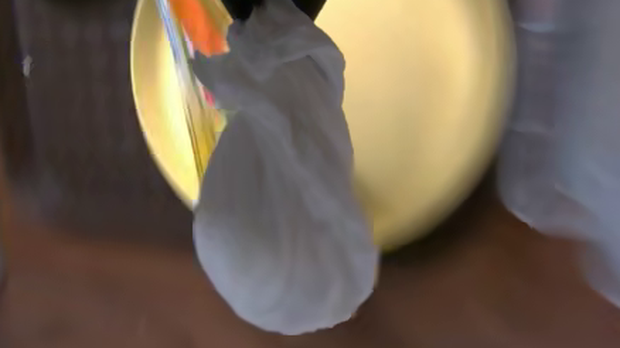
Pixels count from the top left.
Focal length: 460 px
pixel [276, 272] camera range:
0.079 m
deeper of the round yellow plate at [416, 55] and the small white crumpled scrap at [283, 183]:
the round yellow plate
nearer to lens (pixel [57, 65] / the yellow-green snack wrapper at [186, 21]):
the yellow-green snack wrapper at [186, 21]
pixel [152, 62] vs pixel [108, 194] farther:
pixel [108, 194]
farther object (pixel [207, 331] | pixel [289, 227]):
pixel [207, 331]
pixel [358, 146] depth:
0.241 m
